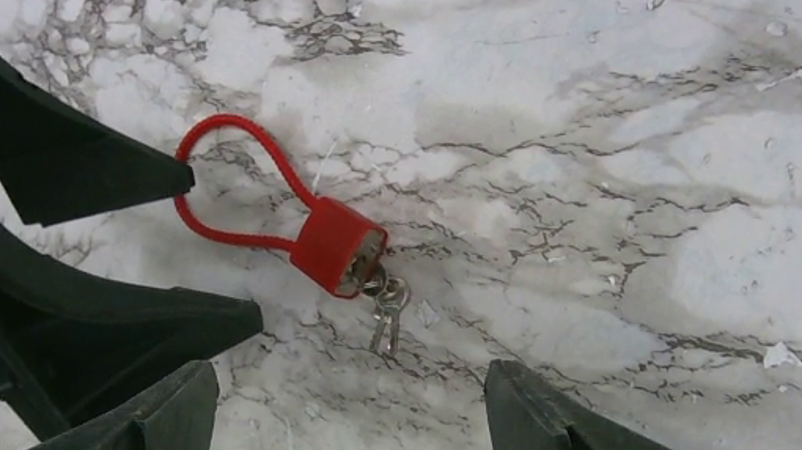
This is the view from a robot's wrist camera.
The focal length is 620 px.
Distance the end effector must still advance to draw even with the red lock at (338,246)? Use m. 0.095
